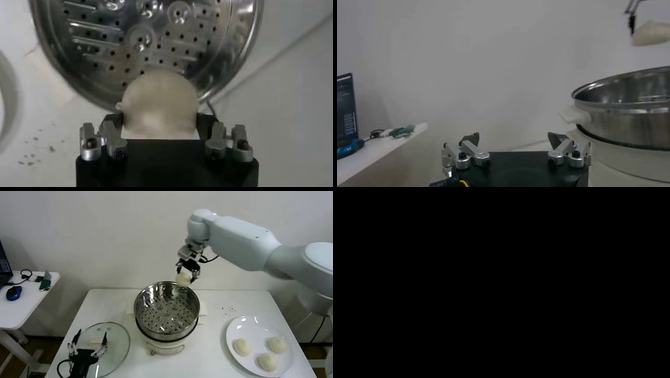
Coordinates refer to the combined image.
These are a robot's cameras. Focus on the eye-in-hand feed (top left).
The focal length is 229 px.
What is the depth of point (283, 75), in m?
0.602
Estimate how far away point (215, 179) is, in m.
0.131
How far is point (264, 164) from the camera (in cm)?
64.1
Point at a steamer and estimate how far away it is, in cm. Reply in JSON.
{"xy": [144, 12], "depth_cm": 34.6}
